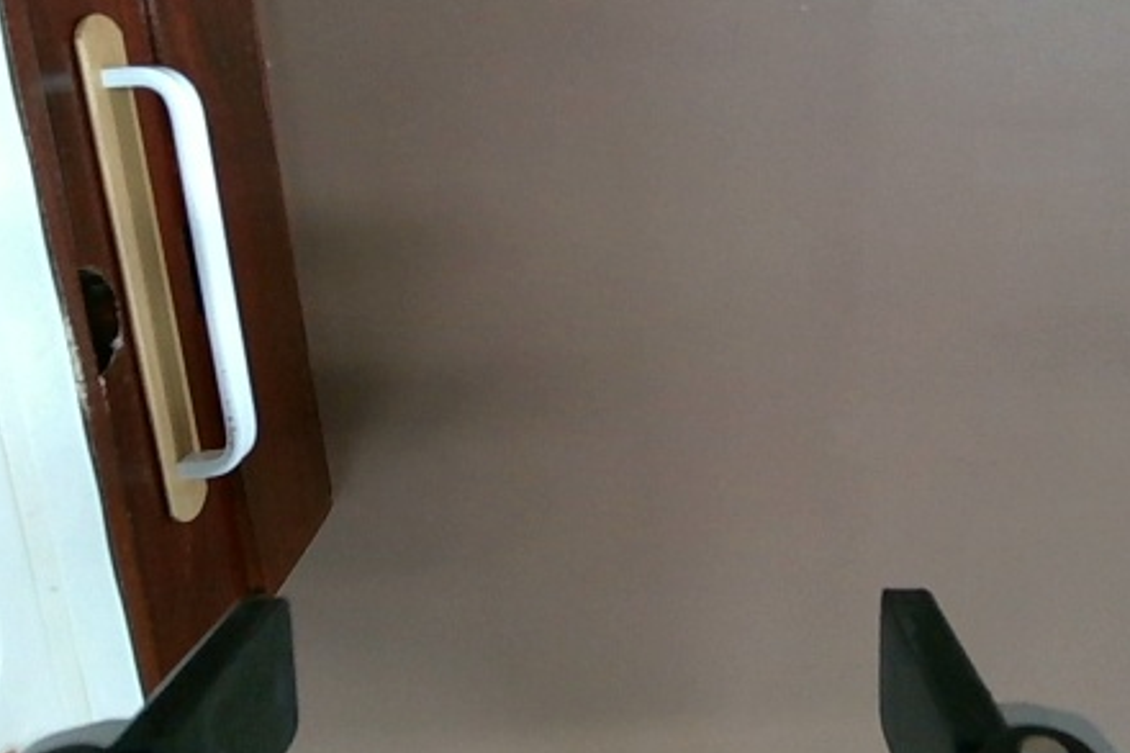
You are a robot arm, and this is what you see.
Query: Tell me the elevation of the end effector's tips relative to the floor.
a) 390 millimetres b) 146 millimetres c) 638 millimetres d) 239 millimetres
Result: a
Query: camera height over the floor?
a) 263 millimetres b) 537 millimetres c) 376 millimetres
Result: b
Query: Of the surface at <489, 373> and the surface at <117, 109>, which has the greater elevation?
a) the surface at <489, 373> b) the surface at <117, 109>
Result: b
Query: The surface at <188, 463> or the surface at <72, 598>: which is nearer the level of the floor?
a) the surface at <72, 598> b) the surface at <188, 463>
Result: b
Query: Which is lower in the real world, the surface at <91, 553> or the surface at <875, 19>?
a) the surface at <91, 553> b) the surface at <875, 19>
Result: b
